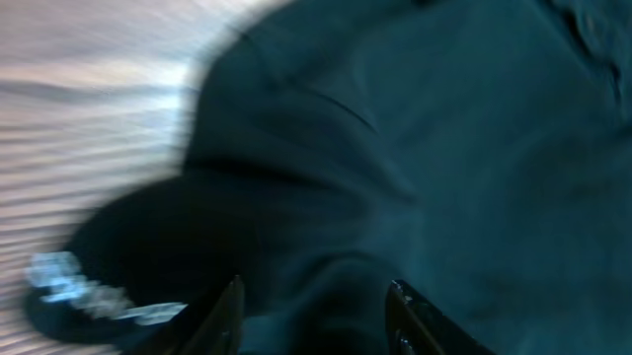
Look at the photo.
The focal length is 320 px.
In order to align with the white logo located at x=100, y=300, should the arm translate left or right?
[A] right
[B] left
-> [B] left
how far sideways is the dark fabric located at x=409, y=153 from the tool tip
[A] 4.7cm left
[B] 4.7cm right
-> [B] 4.7cm right
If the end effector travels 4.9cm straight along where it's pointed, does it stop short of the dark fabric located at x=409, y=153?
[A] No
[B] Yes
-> [B] Yes
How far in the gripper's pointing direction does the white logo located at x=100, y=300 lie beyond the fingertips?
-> 1.2cm
